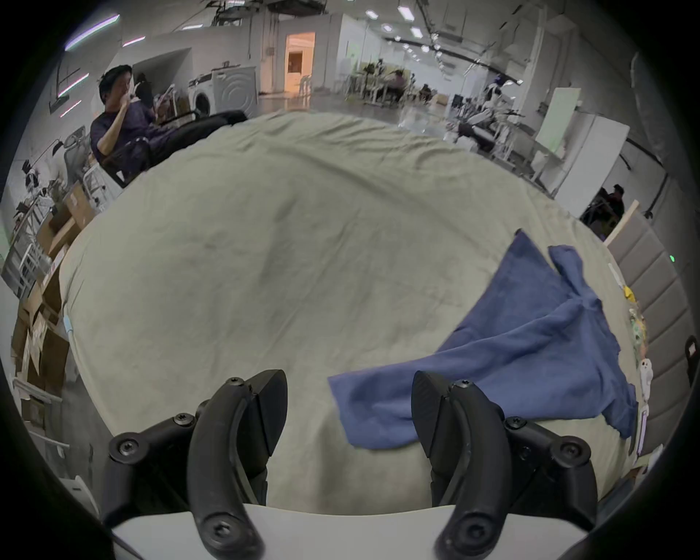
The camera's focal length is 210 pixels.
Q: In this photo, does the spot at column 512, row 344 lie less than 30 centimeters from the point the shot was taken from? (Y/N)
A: Y
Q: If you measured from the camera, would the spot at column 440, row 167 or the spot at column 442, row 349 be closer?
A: the spot at column 442, row 349
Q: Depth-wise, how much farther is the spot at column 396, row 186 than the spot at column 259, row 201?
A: 4.6 centimeters
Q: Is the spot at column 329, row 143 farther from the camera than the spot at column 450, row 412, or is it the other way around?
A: the spot at column 329, row 143
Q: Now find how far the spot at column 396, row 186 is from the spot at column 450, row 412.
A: 31.8 centimeters
